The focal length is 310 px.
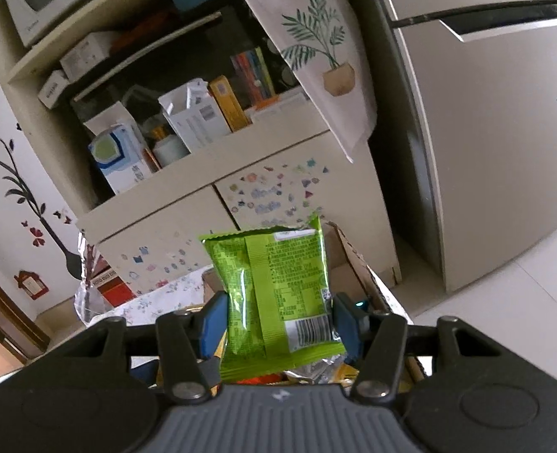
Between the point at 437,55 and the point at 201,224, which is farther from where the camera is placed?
the point at 201,224

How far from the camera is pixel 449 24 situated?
1.068 feet

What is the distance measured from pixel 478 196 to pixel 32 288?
1651mm

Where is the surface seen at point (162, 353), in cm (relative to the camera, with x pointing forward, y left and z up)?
(6.9, 2.9, -3.1)

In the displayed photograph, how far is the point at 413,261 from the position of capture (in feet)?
2.414

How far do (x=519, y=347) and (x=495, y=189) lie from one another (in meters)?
0.317

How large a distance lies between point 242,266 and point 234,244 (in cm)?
1.0

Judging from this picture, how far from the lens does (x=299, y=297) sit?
131mm

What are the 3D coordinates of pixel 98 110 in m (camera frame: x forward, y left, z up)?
(0.488, 0.339, 0.217)

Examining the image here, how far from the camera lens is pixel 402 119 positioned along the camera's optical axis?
1.677 feet

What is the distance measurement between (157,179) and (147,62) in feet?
0.717

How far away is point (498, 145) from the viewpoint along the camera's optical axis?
1.420 ft

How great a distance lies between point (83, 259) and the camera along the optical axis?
0.911 meters

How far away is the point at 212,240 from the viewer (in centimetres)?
13.6

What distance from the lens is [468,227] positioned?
515mm

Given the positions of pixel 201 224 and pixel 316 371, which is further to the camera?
pixel 201 224

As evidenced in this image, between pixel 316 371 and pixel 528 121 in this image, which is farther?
pixel 528 121
